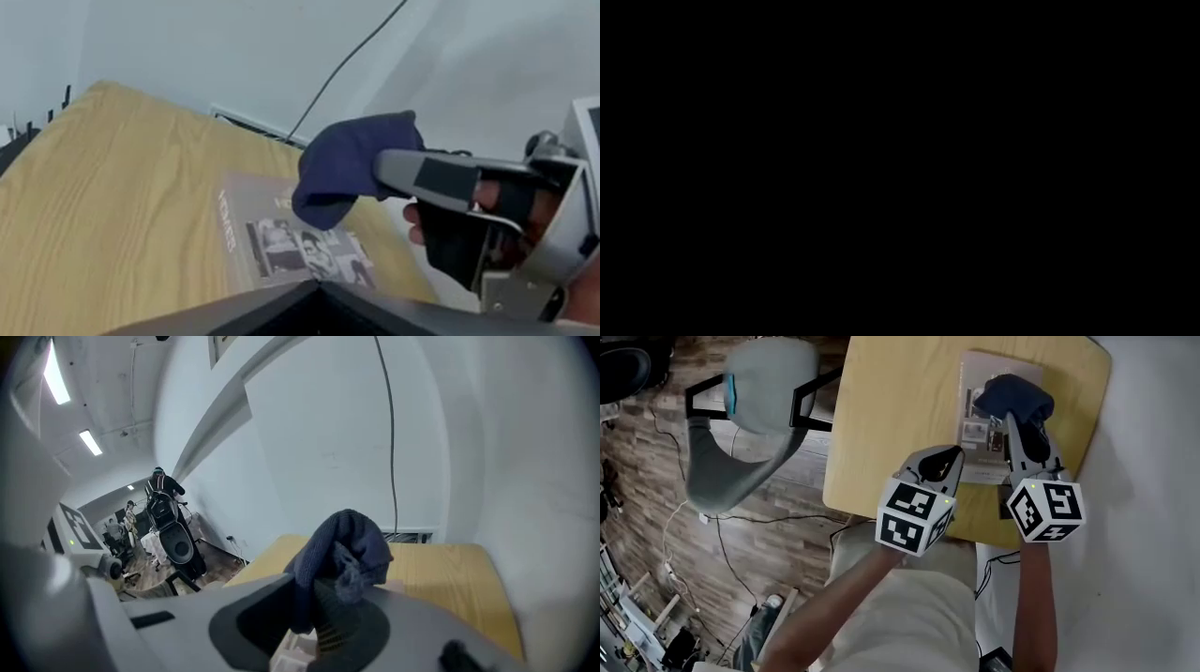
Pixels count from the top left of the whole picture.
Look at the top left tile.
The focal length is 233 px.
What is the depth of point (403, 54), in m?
0.500
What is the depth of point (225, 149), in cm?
35.5
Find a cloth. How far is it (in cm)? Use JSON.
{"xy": [348, 172], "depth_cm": 17.6}
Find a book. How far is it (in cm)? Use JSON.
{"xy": [284, 234], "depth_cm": 24.0}
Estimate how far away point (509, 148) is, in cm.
35.0
